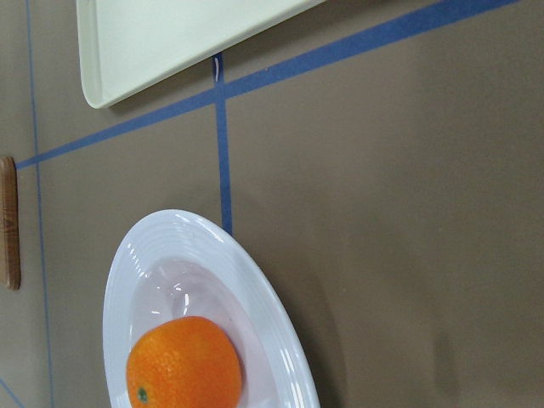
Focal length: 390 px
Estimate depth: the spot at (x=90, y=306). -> 0.432 meters
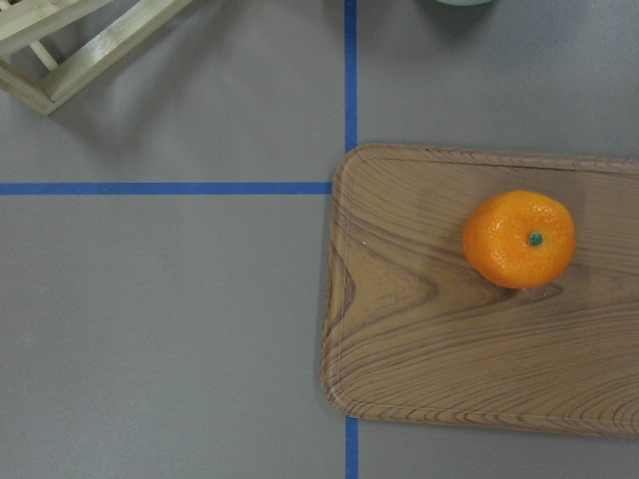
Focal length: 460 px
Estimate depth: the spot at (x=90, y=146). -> 0.388 meters
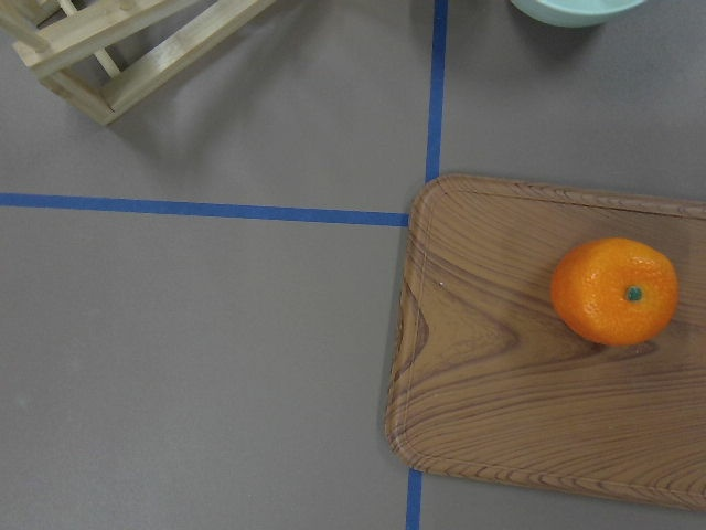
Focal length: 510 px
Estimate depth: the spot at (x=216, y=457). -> 0.382 meters
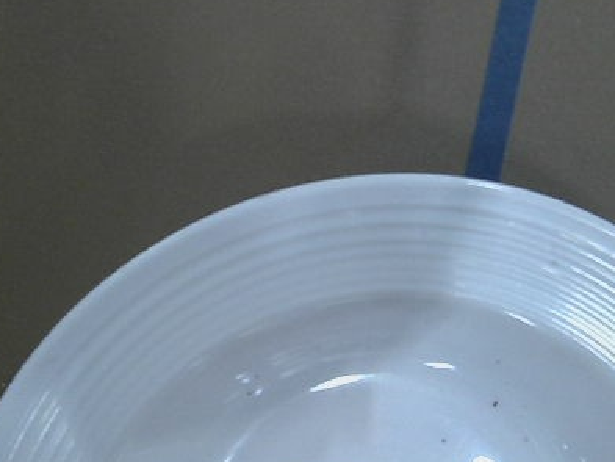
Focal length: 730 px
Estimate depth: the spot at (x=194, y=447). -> 0.189 meters
